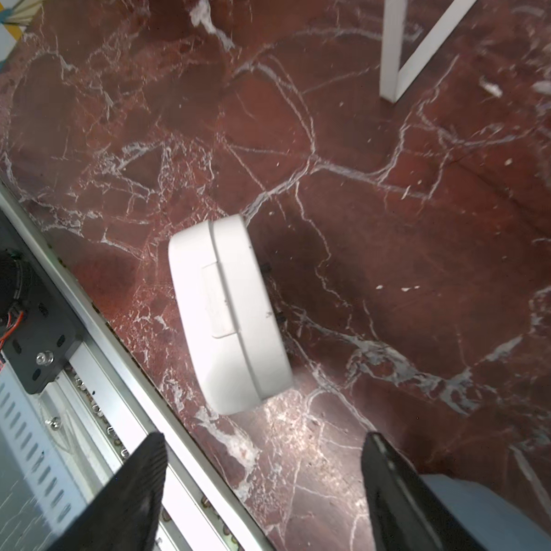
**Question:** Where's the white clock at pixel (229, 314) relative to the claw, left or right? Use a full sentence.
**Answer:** In the photo, the white clock at pixel (229, 314) is found to the left of the gripper.

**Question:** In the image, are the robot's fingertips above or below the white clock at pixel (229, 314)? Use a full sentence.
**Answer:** In the image, the robot's fingertips are below the white clock at pixel (229, 314).

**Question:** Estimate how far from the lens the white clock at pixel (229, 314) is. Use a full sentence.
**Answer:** The distance from the camera to the white clock at pixel (229, 314) comes out to 13.1 centimetres.

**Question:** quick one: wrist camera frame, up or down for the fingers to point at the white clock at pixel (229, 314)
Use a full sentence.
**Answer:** In the camera picture, the vertical way to aim at the white clock at pixel (229, 314) is up.

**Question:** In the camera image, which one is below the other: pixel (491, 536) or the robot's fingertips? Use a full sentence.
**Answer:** Pixel (491, 536) appears below the robot's fingertips in the camera image.

